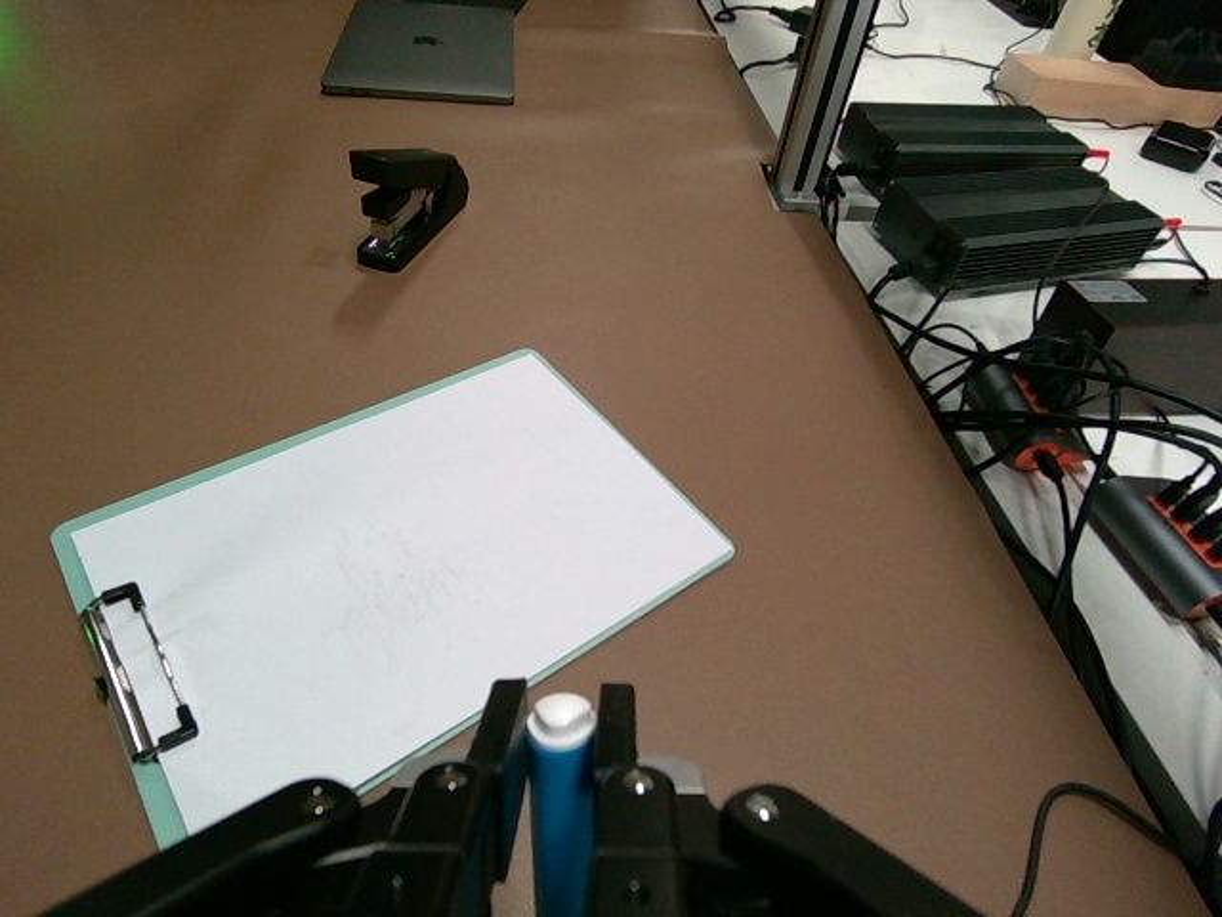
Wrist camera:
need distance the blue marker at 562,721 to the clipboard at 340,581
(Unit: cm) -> They're about 29 cm apart.
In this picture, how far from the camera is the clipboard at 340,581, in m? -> Around 0.39 m.
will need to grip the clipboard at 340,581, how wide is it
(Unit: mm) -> Best guess: 300 mm.
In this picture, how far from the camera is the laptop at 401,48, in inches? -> Roughly 35 in.
